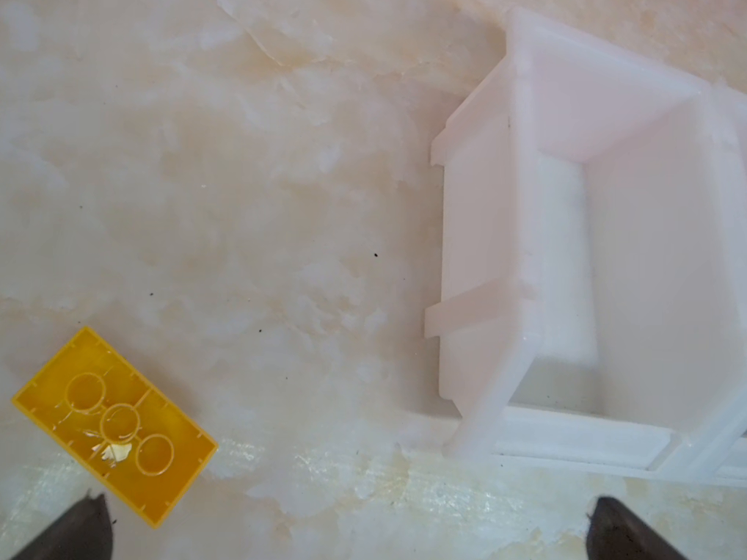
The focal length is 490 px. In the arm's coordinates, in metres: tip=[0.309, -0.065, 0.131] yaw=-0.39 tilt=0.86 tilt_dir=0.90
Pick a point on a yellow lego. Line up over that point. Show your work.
Yellow lego: at (86, 400)
Going straight down, the gripper lands at: (251, 475)
Error right in the picture: about -0.063 m
Error up in the picture: about 0.026 m
Picture right, in the arm's axes = (cos(yaw), sin(yaw)) = (cos(-0.39), sin(-0.39)) = (0.925, -0.380)
Picture up, in the arm's axes = (-sin(yaw), cos(yaw)) = (0.380, 0.925)
Move = error right * picture right + error up * picture up = -0.063 * (0.925, -0.380) + 0.026 * (0.380, 0.925) = (-0.048, 0.048) m
Goal = tip + move = (0.309, -0.065) + (-0.048, 0.048) = (0.261, -0.017) m
Length of the move = sqrt((-0.048)^2 + 0.048^2) = 0.068 m
Already lined up (within 0.02 m)? 0.068 >= 0.02, so no
